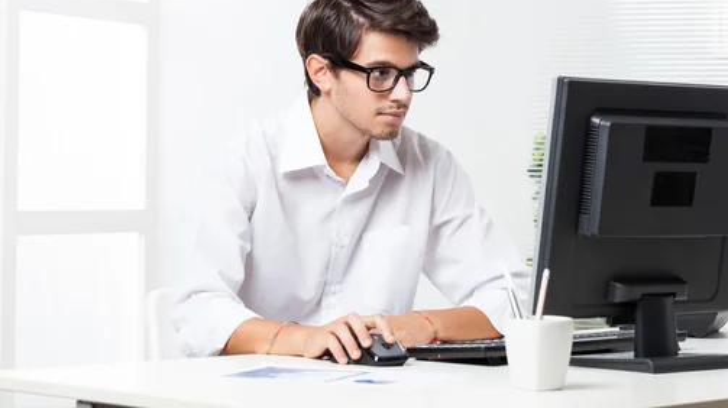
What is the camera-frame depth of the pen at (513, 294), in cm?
256.0
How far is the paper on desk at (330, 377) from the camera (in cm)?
262.3
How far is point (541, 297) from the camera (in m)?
2.508
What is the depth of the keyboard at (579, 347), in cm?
281.6
